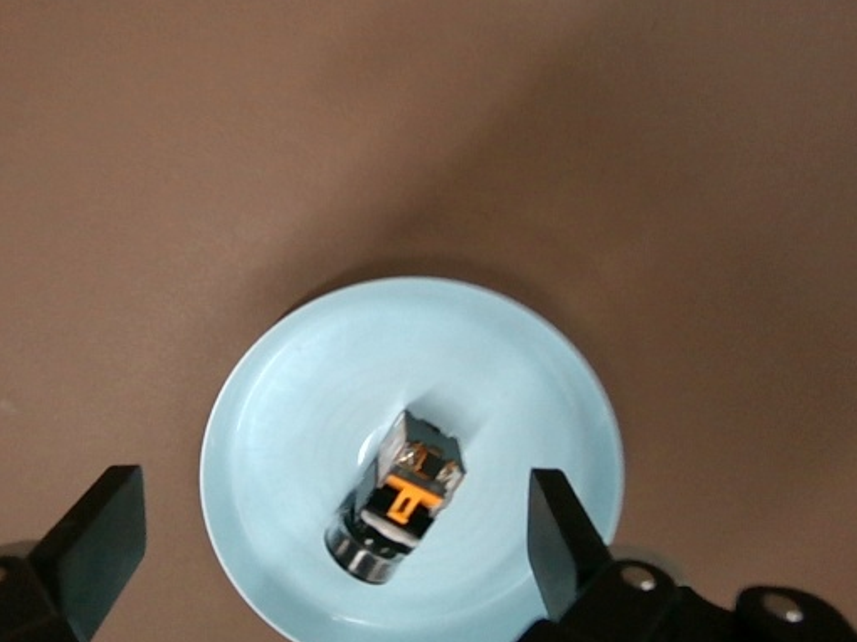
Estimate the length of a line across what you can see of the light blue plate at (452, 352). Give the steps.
Actual span ≈ 18.2 cm
Edges: (202, 465), (622, 465)
Span in the image = 622 - 202 = 420 px
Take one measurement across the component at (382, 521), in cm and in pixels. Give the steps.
Actual span ≈ 6.9 cm
Edges: (349, 573), (441, 431)
Span in the image = √((441 - 349)² + (573 - 431)²) = 169 px
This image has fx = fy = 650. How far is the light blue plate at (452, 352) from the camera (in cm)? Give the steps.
Distance = focal length · actual span / span in the image = 650 · 18.2 / 420 = 28.2 cm
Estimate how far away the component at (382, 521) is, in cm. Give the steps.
Distance = focal length · actual span / span in the image = 650 · 6.9 / 169 = 26.5 cm
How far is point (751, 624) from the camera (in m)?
0.093
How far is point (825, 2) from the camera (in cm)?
27.2
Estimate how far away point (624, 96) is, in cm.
27.8
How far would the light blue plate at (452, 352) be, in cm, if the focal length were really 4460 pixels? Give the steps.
Distance = focal length · actual span / span in the image = 4460 · 18.2 / 420 = 193.3 cm
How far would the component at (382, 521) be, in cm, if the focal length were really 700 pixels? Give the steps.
Distance = focal length · actual span / span in the image = 700 · 6.9 / 169 = 28.6 cm
